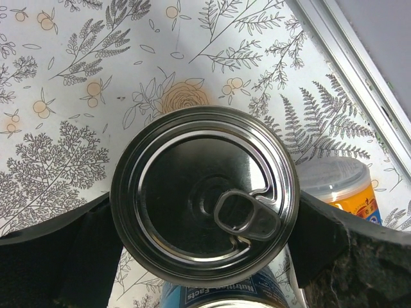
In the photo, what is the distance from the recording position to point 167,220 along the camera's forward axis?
0.338 ft

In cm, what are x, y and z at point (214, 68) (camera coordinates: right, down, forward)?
(0.6, -7.4, 21.0)

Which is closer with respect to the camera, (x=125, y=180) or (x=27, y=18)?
(x=125, y=180)

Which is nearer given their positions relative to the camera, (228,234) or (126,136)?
(228,234)

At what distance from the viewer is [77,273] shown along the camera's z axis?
82 millimetres

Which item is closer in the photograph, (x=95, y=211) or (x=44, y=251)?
(x=44, y=251)

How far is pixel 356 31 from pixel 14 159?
33.1 centimetres

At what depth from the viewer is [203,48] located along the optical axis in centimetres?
20.7

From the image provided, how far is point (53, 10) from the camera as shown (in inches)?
7.73

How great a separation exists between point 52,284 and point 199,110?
74 millimetres

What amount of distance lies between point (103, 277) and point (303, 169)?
0.17 metres

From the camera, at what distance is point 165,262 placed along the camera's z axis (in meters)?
0.10

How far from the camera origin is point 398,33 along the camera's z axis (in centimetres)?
22.4

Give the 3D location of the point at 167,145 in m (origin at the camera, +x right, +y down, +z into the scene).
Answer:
(-0.016, -0.004, 0.101)

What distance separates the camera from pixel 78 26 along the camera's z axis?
0.20 meters

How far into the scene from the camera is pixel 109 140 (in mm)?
215

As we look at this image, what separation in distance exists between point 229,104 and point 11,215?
0.709 feet
